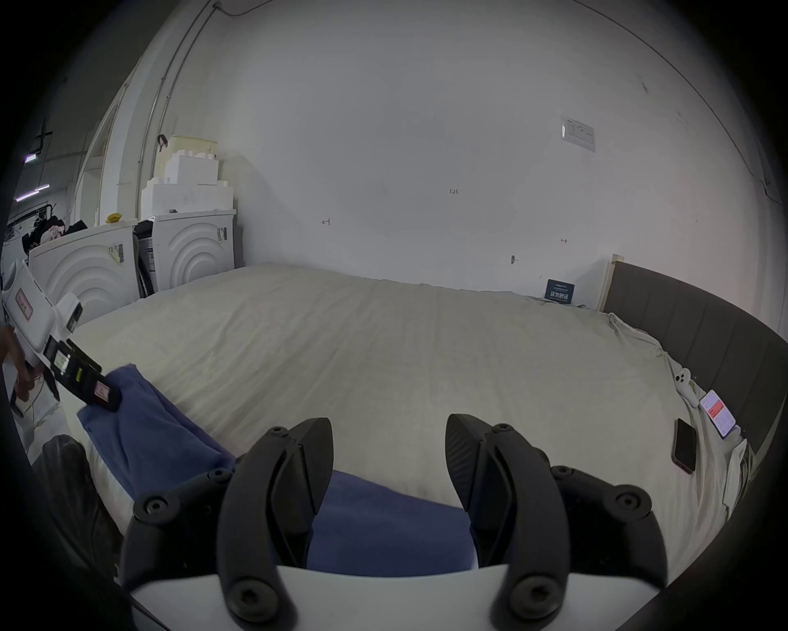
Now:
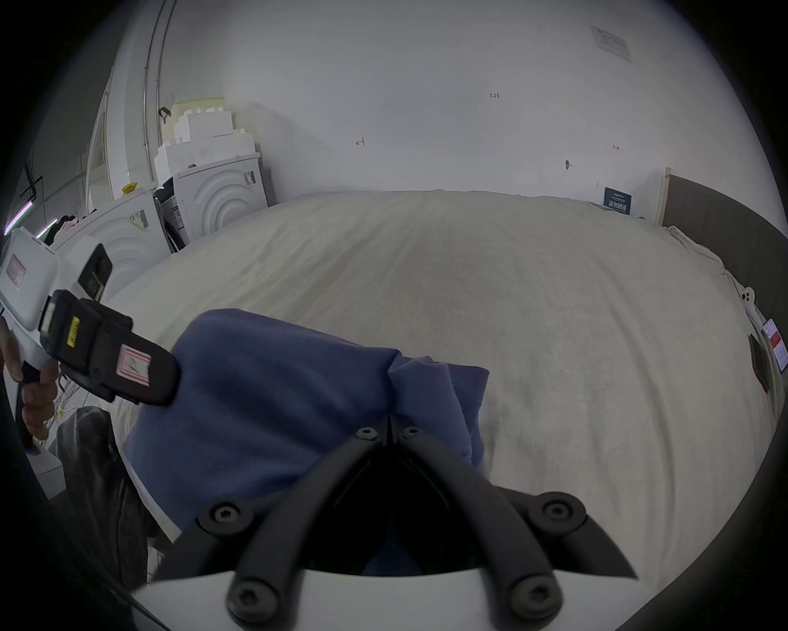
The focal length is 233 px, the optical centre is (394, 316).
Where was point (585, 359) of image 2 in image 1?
[431, 486]
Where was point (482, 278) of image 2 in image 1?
[375, 409]
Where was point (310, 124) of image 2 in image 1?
[285, 193]
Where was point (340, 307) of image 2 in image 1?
[267, 422]
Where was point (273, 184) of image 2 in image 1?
[243, 243]
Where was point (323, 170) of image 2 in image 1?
[289, 241]
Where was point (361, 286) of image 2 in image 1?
[285, 405]
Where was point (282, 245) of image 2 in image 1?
[234, 337]
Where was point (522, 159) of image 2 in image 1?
[470, 254]
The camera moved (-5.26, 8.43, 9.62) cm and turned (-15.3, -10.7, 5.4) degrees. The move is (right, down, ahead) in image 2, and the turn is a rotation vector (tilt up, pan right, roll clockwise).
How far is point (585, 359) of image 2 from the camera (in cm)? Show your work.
Same point in image 1: (431, 486)
Lens distortion: too large to triangulate
Depth ≈ 14.1 cm
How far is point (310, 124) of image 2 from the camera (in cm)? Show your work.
Same point in image 1: (285, 193)
Lens distortion: too large to triangulate
Depth ≈ 91.3 cm
